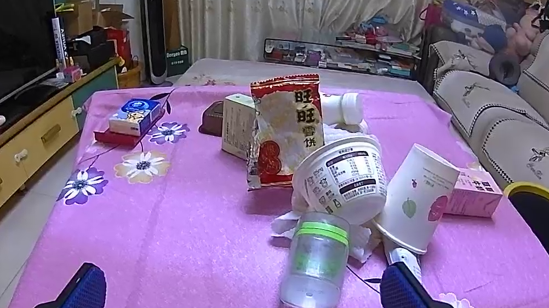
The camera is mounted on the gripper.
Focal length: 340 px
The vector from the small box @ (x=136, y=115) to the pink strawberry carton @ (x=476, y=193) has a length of 47.9 cm.
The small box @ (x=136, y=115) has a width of 7.1 cm.
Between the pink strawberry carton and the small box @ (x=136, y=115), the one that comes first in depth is the pink strawberry carton.
